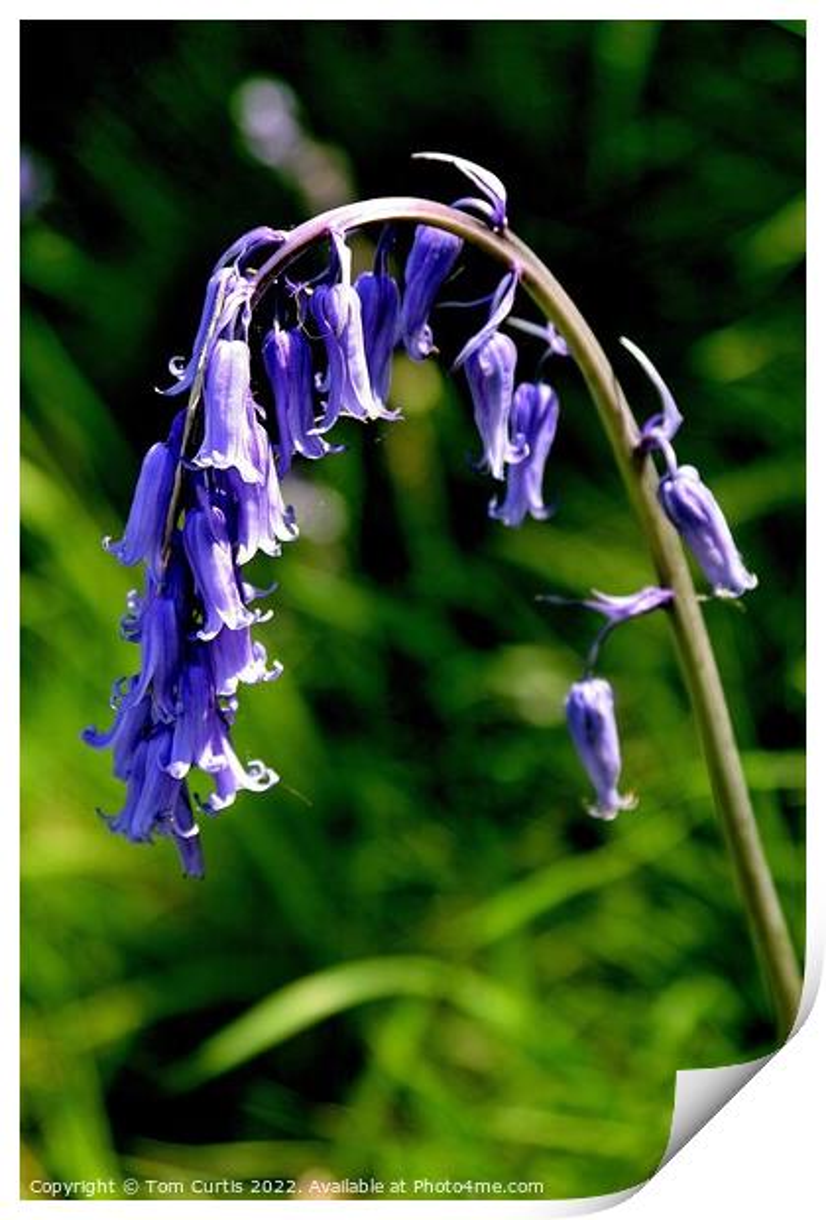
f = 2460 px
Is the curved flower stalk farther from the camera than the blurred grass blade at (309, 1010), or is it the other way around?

the blurred grass blade

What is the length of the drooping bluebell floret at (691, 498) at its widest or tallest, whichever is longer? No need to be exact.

around 4cm

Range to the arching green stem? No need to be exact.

around 35cm

